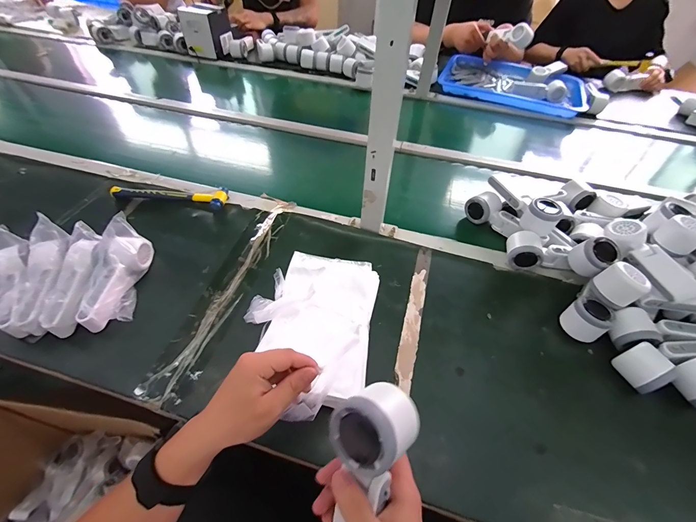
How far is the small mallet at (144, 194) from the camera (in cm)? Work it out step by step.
Edges: (113, 196), (228, 199)
Actual size: about 24.6 cm
Size in the image = sqrt((228 - 113)^2 + (199 - 196)^2) = 115 px
Focal length: about 320 px
Distance = focal length * actual size / size in the image = 320 * 24.6 / 115 = 68.5 cm
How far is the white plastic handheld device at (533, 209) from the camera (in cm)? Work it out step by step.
Edges: (488, 180), (563, 217)
Actual size: about 16.5 cm
Size in the image = sqrt((563 - 488)^2 + (217 - 180)^2) = 84 px
Distance = focal length * actual size / size in the image = 320 * 16.5 / 84 = 62.9 cm
